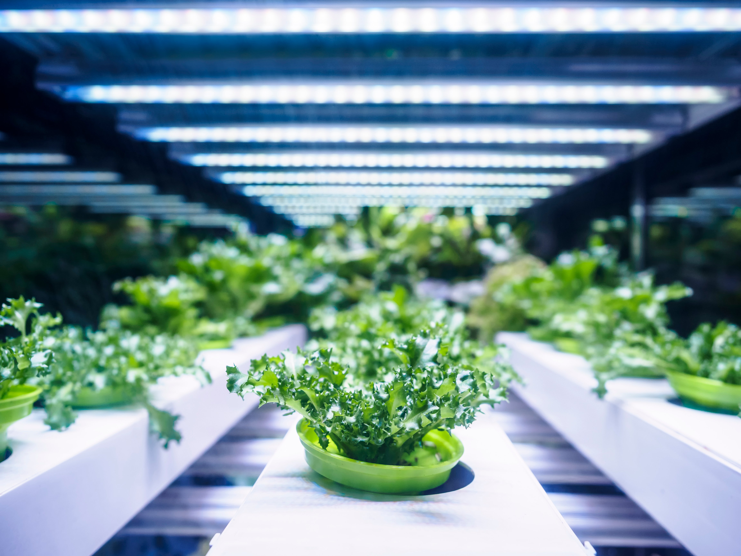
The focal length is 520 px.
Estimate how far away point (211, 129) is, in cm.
107.4
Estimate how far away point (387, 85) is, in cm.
89.4
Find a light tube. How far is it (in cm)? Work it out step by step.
Location: (399, 91)
Edge pixels: (67, 91), (730, 91)
Span in the image = 730 - 67 = 663 px
Actual span ~ 118.0 cm
Depth = focal length * actual span / span in the image = 520 * 118.0 / 663 = 92.5 cm
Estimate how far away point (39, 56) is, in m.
0.885
